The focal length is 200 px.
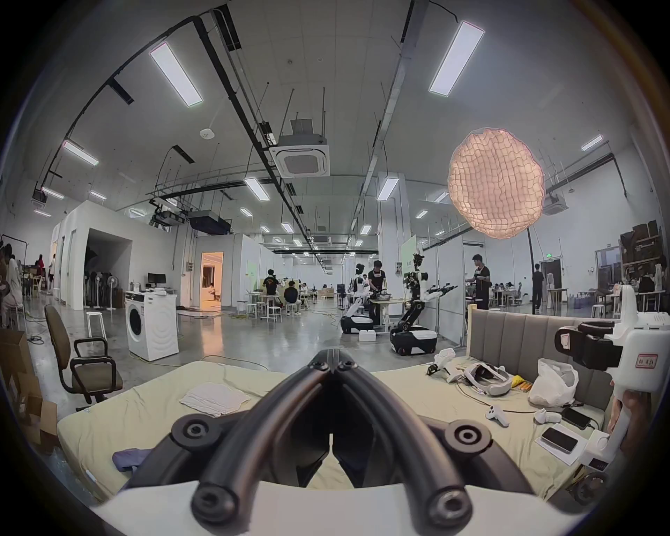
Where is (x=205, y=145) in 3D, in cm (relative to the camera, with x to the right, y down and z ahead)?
(-401.5, -381.7, 446.8)

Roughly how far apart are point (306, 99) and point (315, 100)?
0.221m

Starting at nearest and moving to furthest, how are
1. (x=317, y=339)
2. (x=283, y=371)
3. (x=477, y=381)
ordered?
(x=477, y=381) < (x=283, y=371) < (x=317, y=339)

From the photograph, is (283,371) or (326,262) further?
(326,262)

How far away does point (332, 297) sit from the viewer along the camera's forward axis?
7.727 m

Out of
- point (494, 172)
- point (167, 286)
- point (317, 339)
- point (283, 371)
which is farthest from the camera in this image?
point (167, 286)

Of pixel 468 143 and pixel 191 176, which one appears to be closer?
pixel 468 143

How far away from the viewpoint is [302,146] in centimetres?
287.2

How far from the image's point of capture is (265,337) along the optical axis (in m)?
3.636

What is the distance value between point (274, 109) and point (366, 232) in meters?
5.533

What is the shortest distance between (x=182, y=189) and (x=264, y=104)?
5.390m

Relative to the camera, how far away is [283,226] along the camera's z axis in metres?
7.996

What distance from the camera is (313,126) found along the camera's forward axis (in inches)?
172.86

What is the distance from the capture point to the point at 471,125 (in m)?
3.506

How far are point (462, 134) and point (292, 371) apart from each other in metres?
6.711

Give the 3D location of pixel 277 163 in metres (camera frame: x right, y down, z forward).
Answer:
(-1.073, -1.957, 3.237)

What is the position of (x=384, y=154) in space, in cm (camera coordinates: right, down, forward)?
(155.2, -365.2, 548.8)

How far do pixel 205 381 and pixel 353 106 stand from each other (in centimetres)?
546.8

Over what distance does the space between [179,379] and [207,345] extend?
7.887 feet

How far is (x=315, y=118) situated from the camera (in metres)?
4.092

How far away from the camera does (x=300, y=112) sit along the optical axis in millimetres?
3862

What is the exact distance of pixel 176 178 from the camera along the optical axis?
5663mm

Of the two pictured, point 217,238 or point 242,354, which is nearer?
point 242,354
